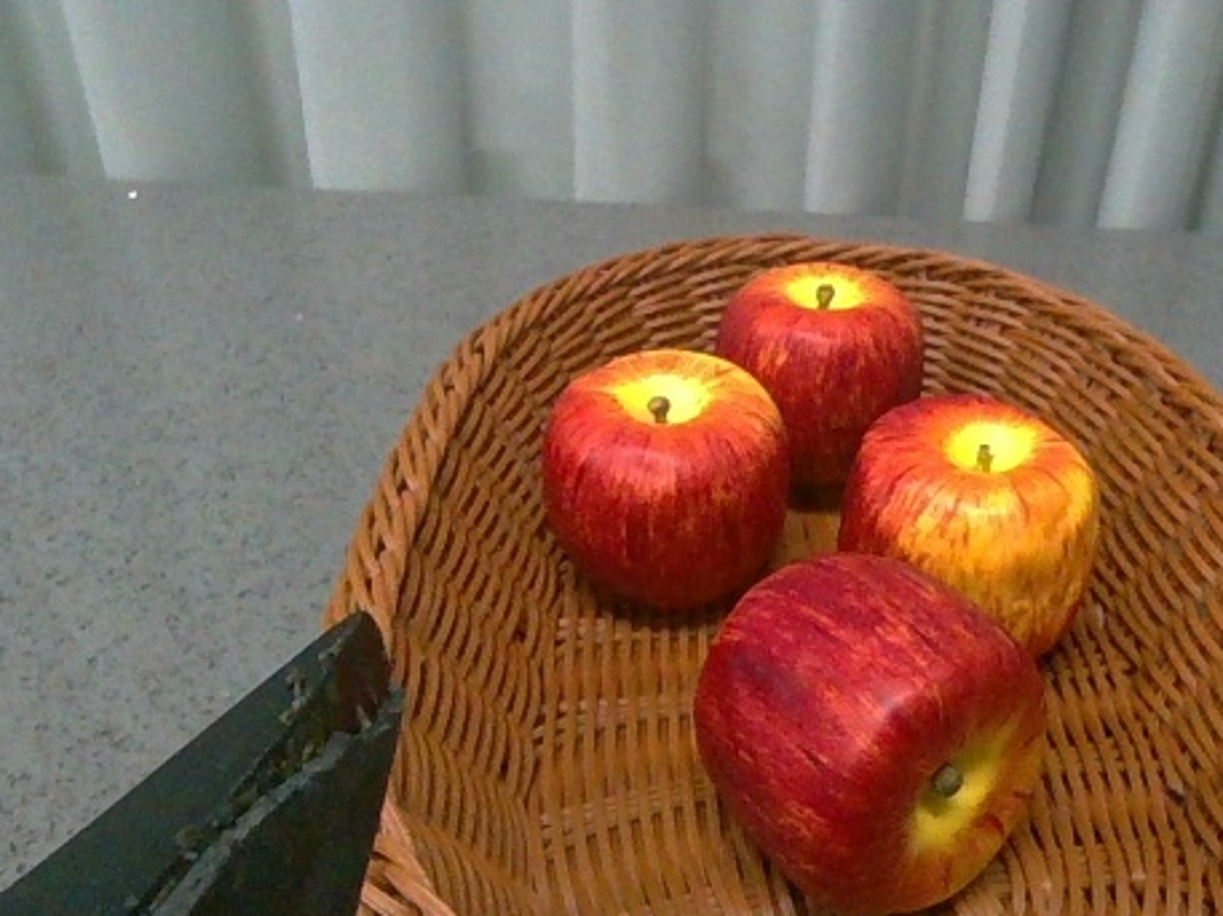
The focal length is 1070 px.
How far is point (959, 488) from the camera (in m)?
0.260
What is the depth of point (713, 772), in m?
0.225
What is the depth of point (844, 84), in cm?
62.0
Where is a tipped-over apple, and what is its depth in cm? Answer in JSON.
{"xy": [868, 724], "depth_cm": 19.7}
